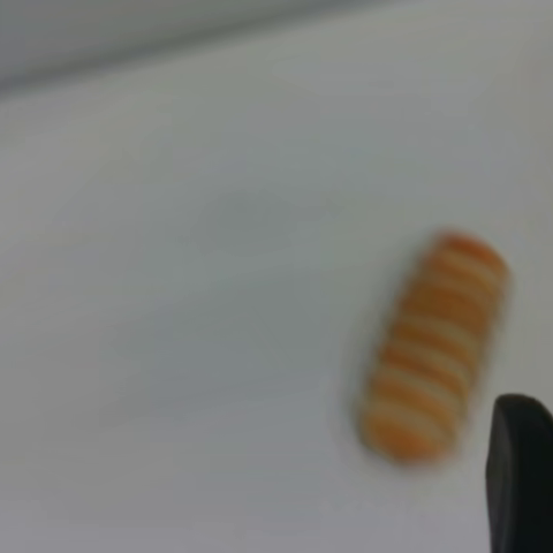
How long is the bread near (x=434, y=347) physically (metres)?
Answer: around 0.15 m
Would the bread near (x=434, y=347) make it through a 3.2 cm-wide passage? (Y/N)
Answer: N
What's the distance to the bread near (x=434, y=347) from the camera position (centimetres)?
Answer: around 41 cm
